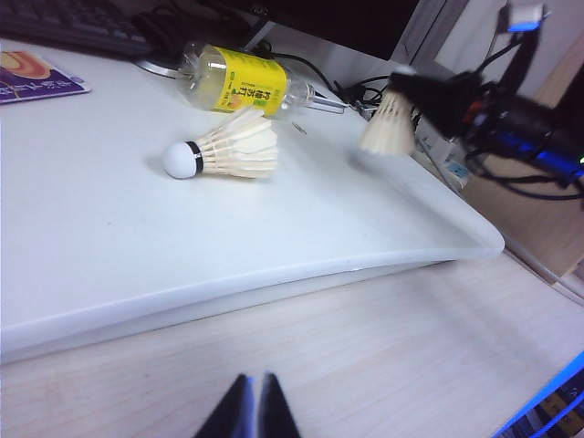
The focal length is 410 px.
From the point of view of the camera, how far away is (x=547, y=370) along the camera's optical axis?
44.4 centimetres

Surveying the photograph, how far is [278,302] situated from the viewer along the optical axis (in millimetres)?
348

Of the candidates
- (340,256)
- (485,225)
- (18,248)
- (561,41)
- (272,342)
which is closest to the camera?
(18,248)

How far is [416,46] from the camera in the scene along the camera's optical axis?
92.4 centimetres

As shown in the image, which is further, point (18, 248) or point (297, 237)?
point (297, 237)

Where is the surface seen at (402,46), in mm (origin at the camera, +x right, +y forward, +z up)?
(225, 907, 379)

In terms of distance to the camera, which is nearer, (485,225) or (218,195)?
(218,195)

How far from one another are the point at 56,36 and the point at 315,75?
0.455 metres

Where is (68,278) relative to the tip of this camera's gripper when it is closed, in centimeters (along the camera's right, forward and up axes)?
(-10.8, 11.6, 0.8)

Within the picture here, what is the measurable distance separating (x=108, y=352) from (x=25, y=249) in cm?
7.9

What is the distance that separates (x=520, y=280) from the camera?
59.6 cm

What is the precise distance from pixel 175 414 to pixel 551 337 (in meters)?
0.461

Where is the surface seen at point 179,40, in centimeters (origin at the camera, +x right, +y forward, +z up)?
(-14.4, 49.6, 21.4)

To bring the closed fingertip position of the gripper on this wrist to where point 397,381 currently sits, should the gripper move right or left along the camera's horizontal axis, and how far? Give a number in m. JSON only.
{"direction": "right", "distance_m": 0.088}

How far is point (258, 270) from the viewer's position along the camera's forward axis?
0.917 feet

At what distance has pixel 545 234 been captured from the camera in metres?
0.629

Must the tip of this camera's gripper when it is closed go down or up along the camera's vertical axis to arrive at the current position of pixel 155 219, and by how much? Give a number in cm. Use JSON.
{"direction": "up", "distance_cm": 3.8}

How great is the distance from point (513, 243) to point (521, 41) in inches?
14.44

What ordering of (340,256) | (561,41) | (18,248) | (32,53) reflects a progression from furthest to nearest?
(561,41)
(32,53)
(340,256)
(18,248)

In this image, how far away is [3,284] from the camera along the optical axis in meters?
0.193

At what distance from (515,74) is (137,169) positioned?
1.144 ft

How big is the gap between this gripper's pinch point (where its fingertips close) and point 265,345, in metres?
0.220

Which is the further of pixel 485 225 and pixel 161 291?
pixel 485 225

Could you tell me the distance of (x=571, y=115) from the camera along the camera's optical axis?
14.67 inches

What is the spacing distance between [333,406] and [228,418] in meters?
0.233

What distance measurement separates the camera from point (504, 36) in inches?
15.36

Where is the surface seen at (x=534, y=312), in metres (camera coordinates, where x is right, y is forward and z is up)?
(0.301, 0.534, -0.119)
